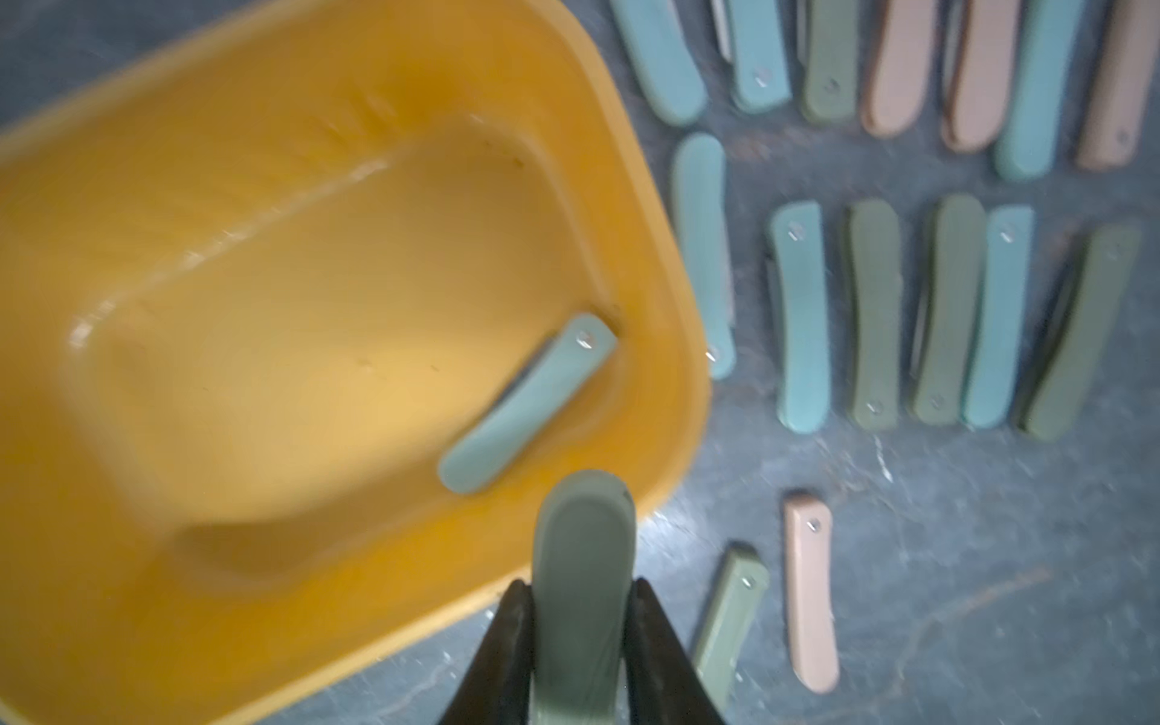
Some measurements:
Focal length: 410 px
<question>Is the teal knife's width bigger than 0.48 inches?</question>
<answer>yes</answer>
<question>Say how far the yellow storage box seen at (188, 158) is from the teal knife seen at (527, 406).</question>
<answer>5.7 inches</answer>
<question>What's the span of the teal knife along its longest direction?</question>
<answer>3.9 inches</answer>
